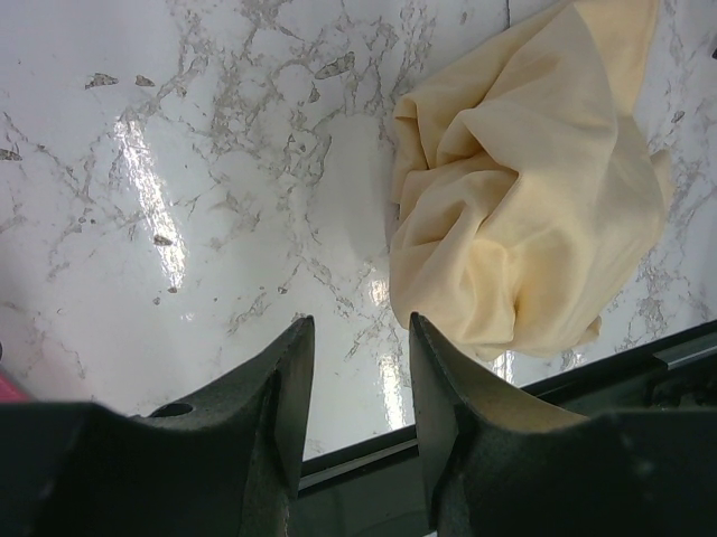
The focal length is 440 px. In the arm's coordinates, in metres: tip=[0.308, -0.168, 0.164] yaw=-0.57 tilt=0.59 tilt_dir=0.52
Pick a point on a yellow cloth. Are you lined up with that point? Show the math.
Yellow cloth: at (531, 190)
Going straight down, the gripper lands at: (293, 218)
Error right in the picture ≈ 0.072 m
Error up in the picture ≈ 0.039 m
Picture right, in the arm's axes = (cos(yaw), sin(yaw)) = (cos(-0.57), sin(-0.57)) = (0.842, -0.540)
Picture up, in the arm's axes = (-sin(yaw), cos(yaw)) = (0.540, 0.842)
Move = error right · picture right + error up · picture up = 0.072 · (0.842, -0.540) + 0.039 · (0.540, 0.842) = (0.082, -0.006) m
New position = tip + move = (0.308, -0.168) + (0.082, -0.006) = (0.390, -0.174) m
Length of the move = √(0.082² + (-0.006)²) = 0.082 m
Lined up (within 0.02 m)? 0.082 ≥ 0.02, so no
